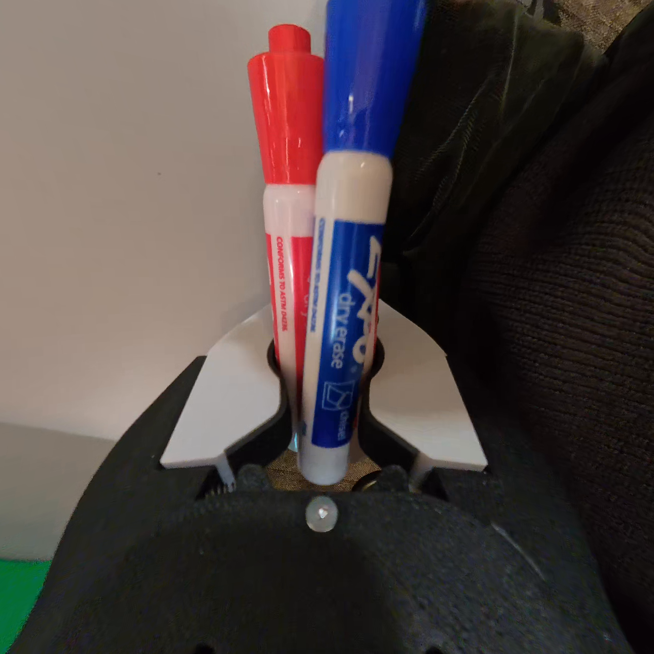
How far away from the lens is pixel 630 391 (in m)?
0.13

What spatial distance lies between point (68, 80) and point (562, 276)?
254 mm

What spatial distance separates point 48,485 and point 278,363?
17.0 centimetres

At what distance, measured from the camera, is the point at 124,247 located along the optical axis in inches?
5.22

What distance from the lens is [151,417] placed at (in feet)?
0.24

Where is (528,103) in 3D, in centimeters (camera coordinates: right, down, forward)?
(14.3, -15.9, 19.5)

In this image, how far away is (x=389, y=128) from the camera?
0.175 feet

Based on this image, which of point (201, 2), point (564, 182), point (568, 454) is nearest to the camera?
point (201, 2)

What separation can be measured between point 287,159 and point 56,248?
13.3 centimetres

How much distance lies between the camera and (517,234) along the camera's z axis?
7.10 inches

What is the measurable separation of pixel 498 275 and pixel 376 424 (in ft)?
0.53

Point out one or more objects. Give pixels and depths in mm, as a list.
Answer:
- blue marker (350,226): 59 mm
- red marker (288,198): 67 mm

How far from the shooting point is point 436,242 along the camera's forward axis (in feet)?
0.74

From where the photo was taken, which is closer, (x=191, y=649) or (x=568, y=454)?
(x=191, y=649)

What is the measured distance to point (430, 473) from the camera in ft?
0.20

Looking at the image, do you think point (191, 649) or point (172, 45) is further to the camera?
point (172, 45)

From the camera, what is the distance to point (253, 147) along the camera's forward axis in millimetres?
132

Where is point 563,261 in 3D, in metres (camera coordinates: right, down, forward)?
(0.134, -0.037, 0.155)
